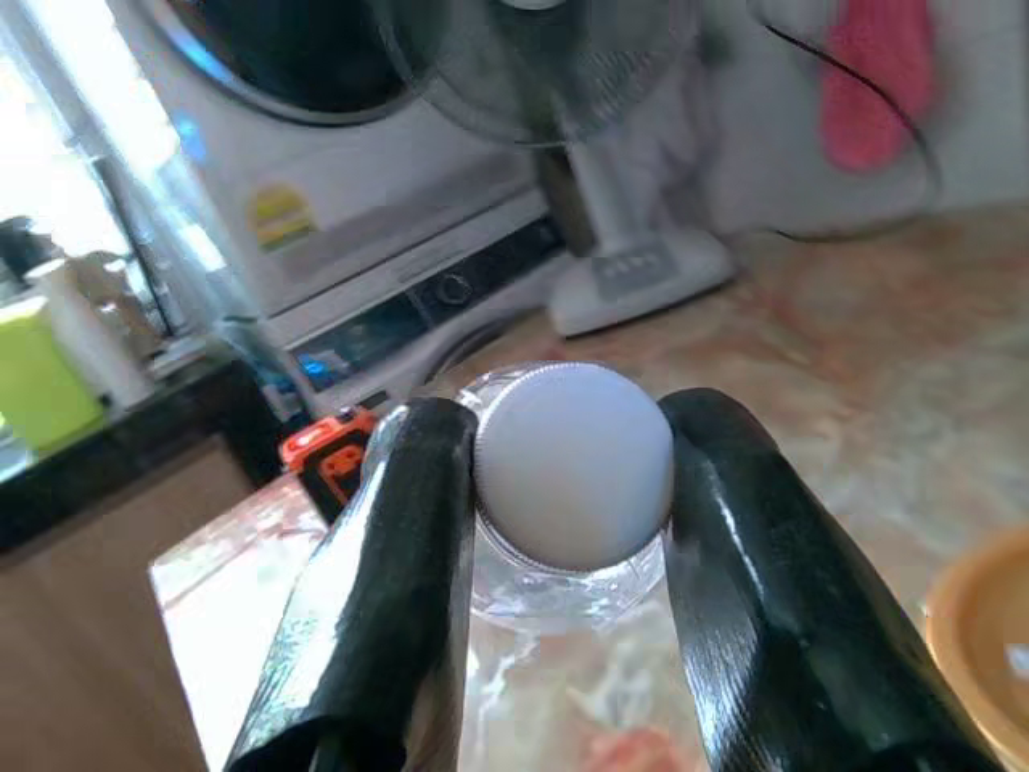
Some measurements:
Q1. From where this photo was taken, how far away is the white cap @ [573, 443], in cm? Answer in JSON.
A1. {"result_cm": 8.9}

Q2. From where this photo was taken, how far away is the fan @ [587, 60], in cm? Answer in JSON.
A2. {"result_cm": 72.4}

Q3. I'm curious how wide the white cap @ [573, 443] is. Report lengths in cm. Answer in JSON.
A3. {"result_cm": 2.6}

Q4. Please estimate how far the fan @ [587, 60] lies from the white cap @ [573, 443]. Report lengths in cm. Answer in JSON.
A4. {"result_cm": 73.7}

